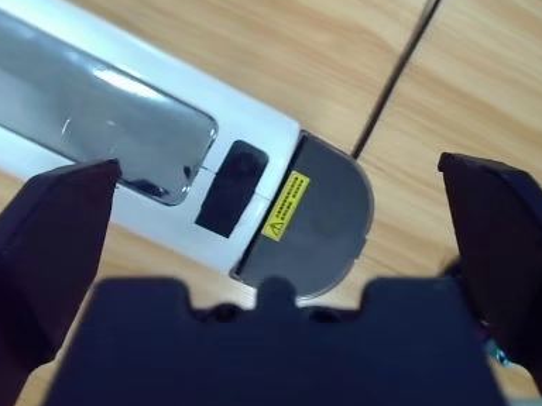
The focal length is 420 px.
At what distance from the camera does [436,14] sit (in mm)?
443

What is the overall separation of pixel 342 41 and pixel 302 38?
42 mm

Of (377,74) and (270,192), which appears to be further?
(377,74)

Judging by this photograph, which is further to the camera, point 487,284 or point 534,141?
point 534,141

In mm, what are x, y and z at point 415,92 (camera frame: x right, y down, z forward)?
(156, -119, 445)

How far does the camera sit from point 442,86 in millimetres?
448

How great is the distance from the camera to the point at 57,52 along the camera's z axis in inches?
7.82

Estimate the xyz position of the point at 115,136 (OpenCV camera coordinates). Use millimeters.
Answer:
(-75, -32, 201)

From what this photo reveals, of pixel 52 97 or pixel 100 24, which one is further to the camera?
pixel 100 24

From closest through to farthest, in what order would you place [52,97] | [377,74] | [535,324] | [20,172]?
[535,324], [52,97], [20,172], [377,74]

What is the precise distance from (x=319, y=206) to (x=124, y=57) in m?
0.142

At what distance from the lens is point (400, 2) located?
17.24 inches

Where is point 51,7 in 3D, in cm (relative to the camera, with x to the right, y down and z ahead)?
(-11.3, -10.1, 21.2)

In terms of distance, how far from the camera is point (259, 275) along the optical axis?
0.265 metres

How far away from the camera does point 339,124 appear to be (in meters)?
0.437

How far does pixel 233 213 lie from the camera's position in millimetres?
209

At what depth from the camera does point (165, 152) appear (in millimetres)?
204

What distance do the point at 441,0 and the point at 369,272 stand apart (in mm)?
304

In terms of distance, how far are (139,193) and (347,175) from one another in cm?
13.0

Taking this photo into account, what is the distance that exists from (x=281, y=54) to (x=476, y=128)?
22.8 cm

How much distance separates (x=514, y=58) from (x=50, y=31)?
0.462 m

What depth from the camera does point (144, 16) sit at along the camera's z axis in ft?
1.347

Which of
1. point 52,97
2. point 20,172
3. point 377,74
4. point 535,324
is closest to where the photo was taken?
point 535,324
